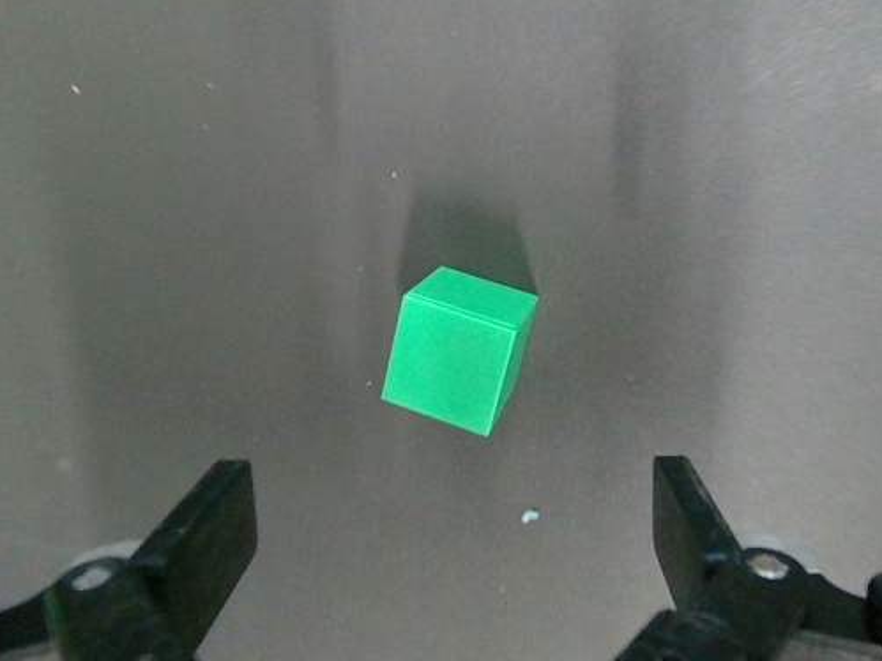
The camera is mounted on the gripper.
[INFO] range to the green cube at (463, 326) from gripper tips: 0.05 m
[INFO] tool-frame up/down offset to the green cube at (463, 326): up 0.04 m
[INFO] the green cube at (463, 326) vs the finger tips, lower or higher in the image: higher
